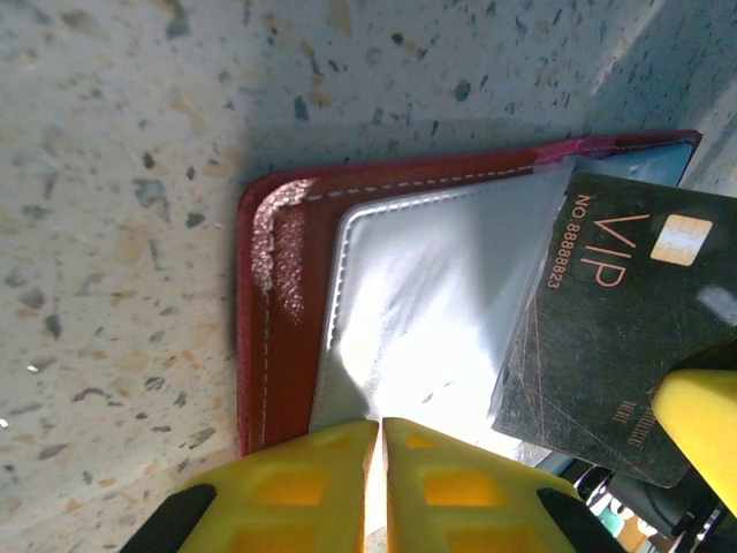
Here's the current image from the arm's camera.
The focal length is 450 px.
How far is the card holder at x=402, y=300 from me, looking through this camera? Roughly 83 mm.
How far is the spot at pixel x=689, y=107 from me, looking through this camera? Roughly 144 mm.
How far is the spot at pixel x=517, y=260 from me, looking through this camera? Roughly 105 mm.
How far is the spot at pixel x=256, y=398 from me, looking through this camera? Roughly 71 mm.
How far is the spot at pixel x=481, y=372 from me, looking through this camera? Roughly 123 mm.
